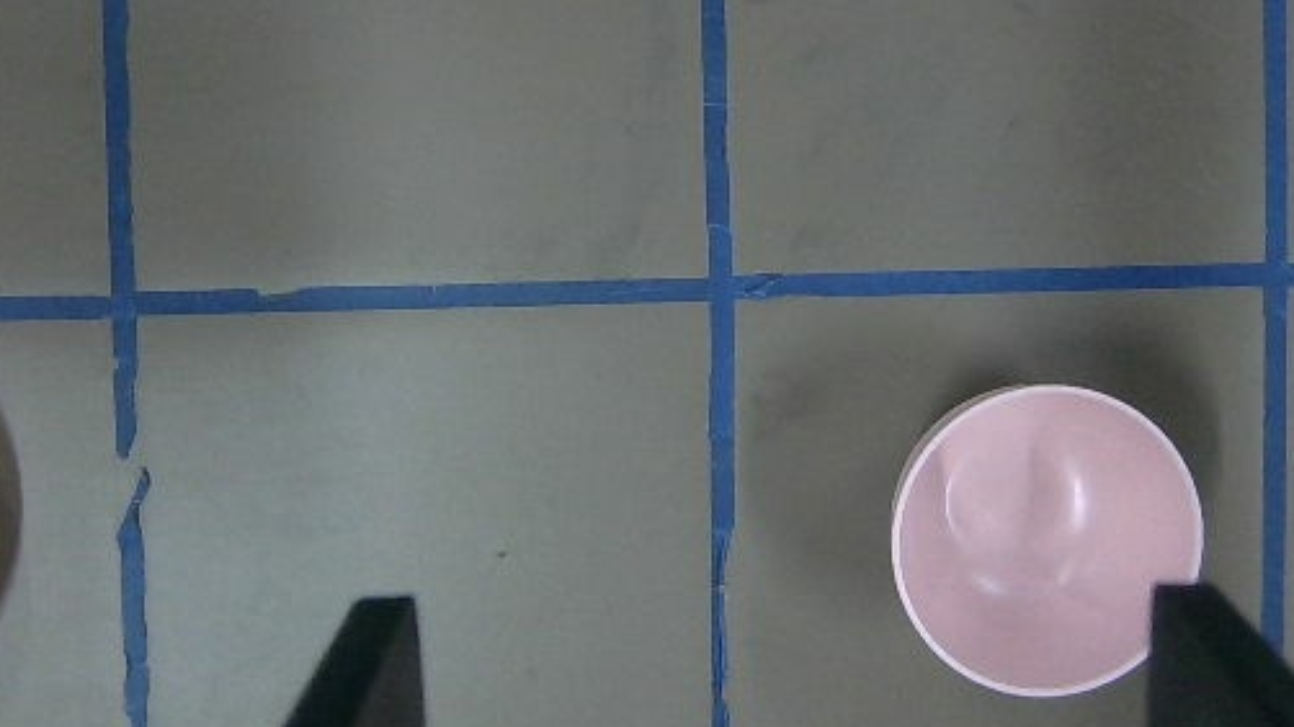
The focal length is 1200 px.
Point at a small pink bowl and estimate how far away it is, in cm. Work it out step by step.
Pixel: (1047, 504)
Edges: (893, 540), (1202, 540)
Size in the image = 1202 − 893 = 309 px
Real size ≈ 11.7 cm
Distance = focal length × real size ÷ size in the image = 1200 × 11.7 ÷ 309 = 45.4 cm
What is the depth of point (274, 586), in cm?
49.3
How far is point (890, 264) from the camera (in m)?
0.50
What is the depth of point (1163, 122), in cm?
50.0
